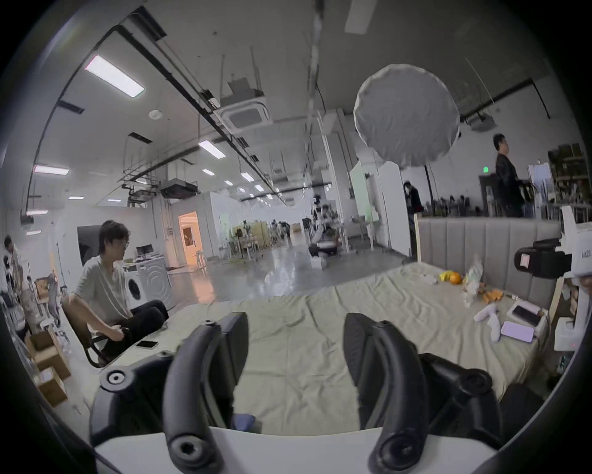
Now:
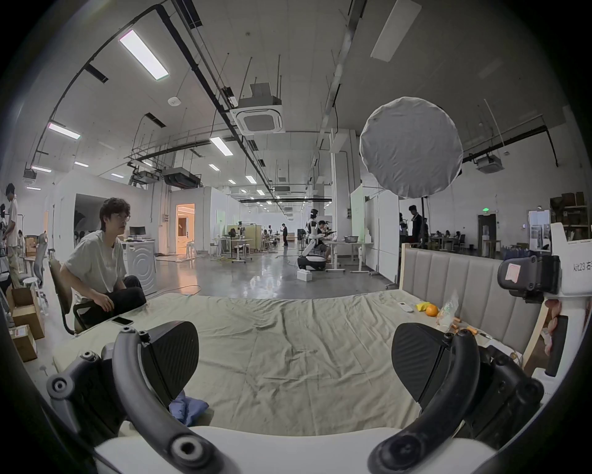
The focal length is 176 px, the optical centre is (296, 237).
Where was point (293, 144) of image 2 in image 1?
[282, 134]
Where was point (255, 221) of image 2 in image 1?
[259, 217]
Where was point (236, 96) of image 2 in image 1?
[216, 97]
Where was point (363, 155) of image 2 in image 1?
[359, 131]
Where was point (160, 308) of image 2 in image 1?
[184, 321]
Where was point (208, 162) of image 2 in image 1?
[201, 168]
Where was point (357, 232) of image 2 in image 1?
[363, 210]
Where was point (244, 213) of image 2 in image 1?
[246, 211]
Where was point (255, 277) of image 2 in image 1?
[269, 274]
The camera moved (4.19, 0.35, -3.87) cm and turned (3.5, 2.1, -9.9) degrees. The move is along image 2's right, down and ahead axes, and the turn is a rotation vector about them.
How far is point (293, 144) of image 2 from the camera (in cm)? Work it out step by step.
In image 1: (282, 134)
Lens distortion: too large to triangulate
Depth ≈ 724.3 cm
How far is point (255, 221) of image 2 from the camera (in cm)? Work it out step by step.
In image 1: (259, 217)
Lens distortion: small
With the camera's turn undone = (259, 217) rotated by (-3.5, -2.1, 9.9) degrees = (256, 221)
Shift in x = 256 − 255 = 1 px, too small to triangulate
Depth ≈ 780.8 cm
